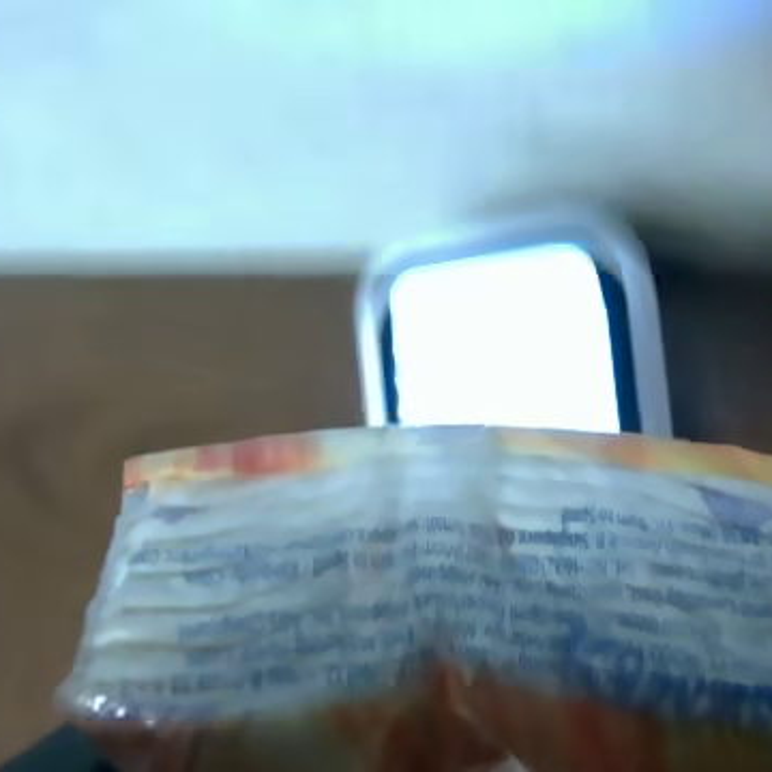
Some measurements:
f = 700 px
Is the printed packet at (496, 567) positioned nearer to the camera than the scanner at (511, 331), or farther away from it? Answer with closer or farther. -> Closer.
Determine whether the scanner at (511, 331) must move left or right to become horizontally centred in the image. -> Left.
